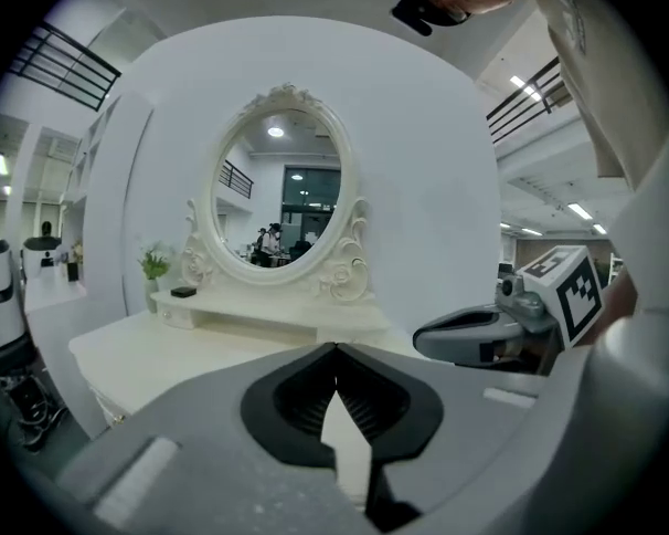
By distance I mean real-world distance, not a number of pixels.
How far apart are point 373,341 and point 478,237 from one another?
579 millimetres

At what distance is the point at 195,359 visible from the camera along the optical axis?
303 millimetres

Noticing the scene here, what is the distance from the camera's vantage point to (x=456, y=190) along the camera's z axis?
0.517 meters

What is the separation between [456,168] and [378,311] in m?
0.626

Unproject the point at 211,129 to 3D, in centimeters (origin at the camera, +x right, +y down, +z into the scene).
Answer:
(-49.2, -54.4, 45.2)

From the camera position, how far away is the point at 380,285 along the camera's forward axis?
554 mm

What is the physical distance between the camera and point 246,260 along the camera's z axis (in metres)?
0.539

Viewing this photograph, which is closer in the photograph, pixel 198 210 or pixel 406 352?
pixel 406 352

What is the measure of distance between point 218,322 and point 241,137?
70.1 cm

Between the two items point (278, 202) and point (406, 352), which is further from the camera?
point (278, 202)

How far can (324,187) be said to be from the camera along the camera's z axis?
0.535 metres

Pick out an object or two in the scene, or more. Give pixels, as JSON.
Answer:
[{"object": "tabletop", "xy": [181, 354]}, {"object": "oval carved mirror", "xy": [277, 198]}, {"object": "little green plant", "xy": [152, 266]}]

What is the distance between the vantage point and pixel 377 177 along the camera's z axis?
51.7cm

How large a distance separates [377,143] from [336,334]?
2.091ft

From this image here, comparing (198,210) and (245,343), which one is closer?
(245,343)

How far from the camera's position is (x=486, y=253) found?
1.772ft

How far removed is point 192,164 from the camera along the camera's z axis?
18.41 inches

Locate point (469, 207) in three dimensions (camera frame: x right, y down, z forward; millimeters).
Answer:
(530, -233, 523)
